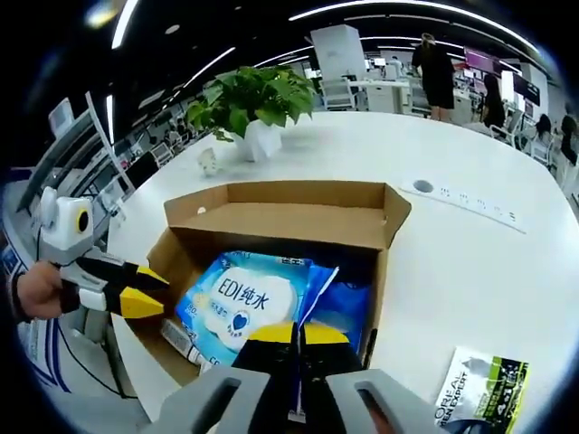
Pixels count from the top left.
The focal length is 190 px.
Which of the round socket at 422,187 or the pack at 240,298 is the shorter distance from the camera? the pack
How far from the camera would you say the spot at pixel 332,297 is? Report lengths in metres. 0.150 metres
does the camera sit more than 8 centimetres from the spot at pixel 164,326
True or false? true
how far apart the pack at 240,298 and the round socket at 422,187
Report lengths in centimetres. 34.9 centimetres
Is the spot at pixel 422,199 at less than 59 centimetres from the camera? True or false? true
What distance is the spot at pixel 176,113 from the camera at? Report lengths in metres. 4.067 metres
